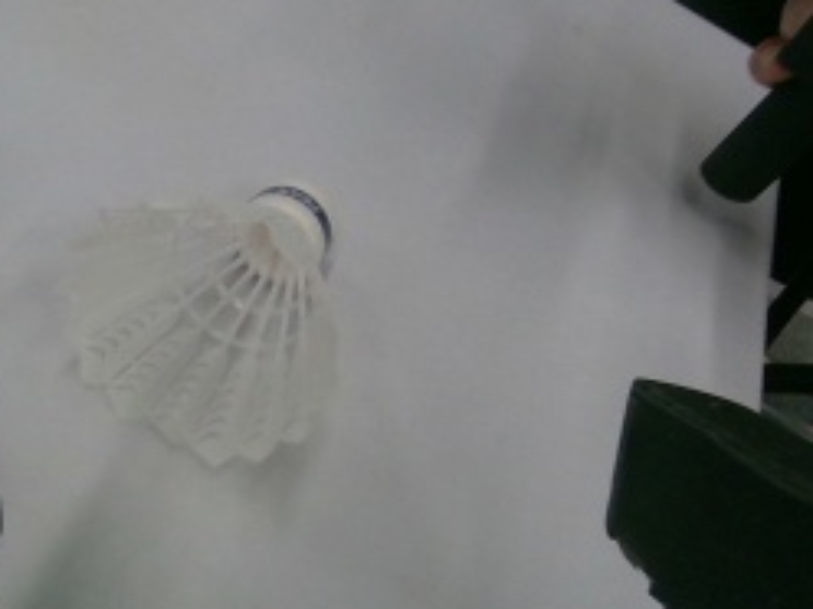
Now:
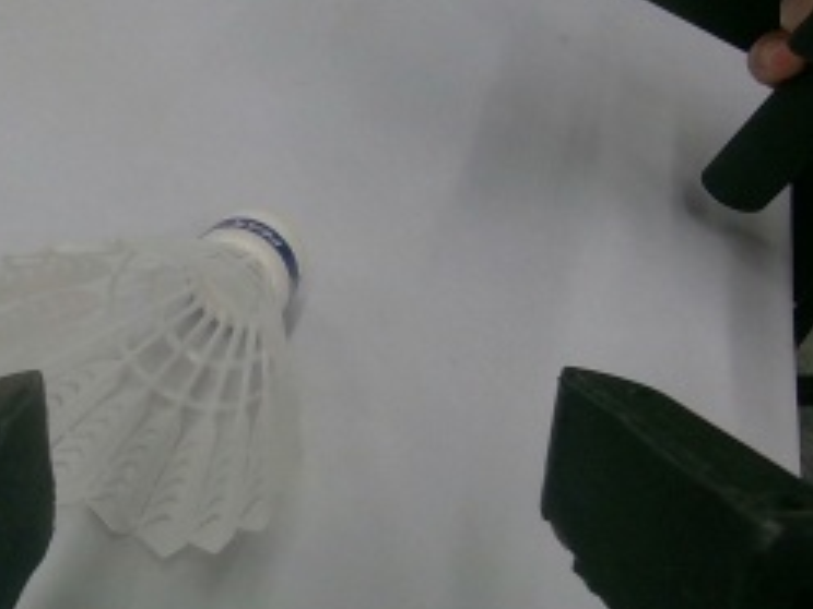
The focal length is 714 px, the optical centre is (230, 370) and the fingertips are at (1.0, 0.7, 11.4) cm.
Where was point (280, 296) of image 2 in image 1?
[316, 255]
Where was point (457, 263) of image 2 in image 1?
[472, 236]
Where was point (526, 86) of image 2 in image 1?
[543, 75]
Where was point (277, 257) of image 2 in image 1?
[315, 221]
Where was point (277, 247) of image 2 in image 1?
[315, 212]
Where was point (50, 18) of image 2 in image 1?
out of view
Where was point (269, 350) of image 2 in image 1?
[305, 300]
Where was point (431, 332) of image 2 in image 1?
[446, 295]
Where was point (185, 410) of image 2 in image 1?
[231, 348]
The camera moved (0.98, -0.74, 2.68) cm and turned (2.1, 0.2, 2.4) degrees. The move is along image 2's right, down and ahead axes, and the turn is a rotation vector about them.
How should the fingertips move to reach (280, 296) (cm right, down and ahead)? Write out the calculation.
In image 1: (316, 255)
Lens distortion: small
Without the rotation = (316, 255) rotated by (-2.1, -0.2, -2.4) degrees = (309, 278)
Shift in x = 309 - 280 = 29 px
Pixels from centre = 309 - 230 = 79 px
Depth = (focal length · move right - pixels from centre · move ahead) / shift = (714 · 0.98 - 79 · 2.68) / 29 = (699.72 - 211.72) / 29 = 488 / 29 = 16.8 cm
Right of the camera = (x - centre x) · depth / focal length = (280 - 230) · 16.8 / 714 = 1.2 cm
Down from the camera = (y - centre y) · depth / focal length = (296 - 370) · 16.8 / 714 = -1.7 cm
From the fingertips = (right, down, depth) - fingertips = (1.2, -1.7, 16.8) - (1.0, 0.7, 11.4) = (0.2, -2.4, 5.4) cm
Is that point where the fingertips would close? no
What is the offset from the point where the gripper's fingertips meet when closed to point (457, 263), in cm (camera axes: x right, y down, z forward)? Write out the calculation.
In image 1: (472, 236)
Lens distortion: small
Without the rotation = (472, 236) rotated by (-2.1, -0.2, -2.4) degrees = (462, 253)
Shift in y = 253 - 263 = -10 px
Pixels from centre = 253 - 370 = -117 px
Depth = (focal length · move down - pixels from centre · move ahead) / shift = (714 · (-0.74) - (-117) · 2.68) / (-10) = (-528.36 - (-313.56)) / (-10) = -214.8 / (-10) = 21.5 cm
Right of the camera = (x - centre x) · depth / focal length = (457 - 230) · 21.5 / 714 = 6.8 cm
Down from the camera = (y - centre y) · depth / focal length = (263 - 370) · 21.5 / 714 = -3.2 cm
From the fingertips = (right, down, depth) - fingertips = (6.8, -3.2, 21.5) - (1.0, 0.7, 11.4) = (5.8, -3.9, 10.1) cm
Is that point where the fingertips would close? no
